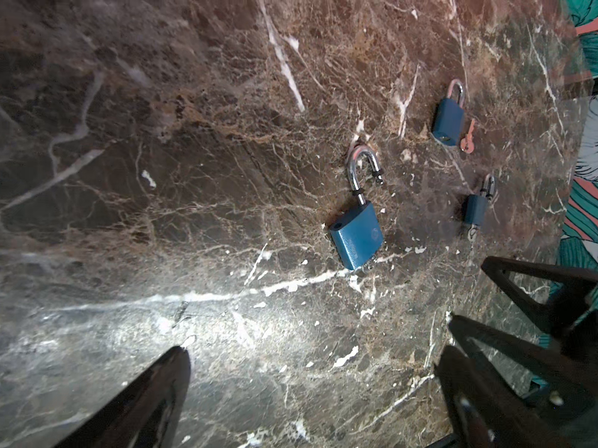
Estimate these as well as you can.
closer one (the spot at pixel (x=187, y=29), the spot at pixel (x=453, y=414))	The spot at pixel (x=453, y=414)
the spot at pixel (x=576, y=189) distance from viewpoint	0.600 metres
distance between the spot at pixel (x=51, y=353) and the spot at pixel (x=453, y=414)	0.181 metres
